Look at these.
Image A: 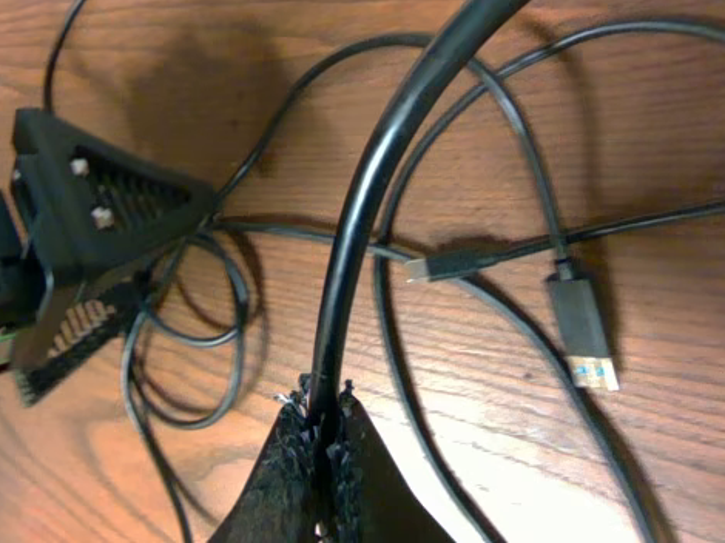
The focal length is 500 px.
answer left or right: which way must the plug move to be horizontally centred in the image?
left

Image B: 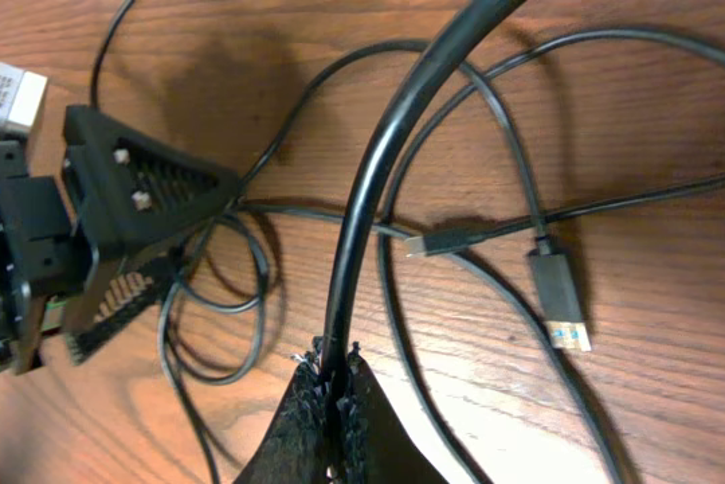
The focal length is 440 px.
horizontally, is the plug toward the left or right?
right

